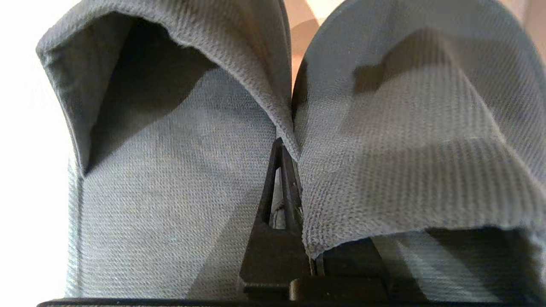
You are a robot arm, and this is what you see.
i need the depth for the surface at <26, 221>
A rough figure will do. 38 cm
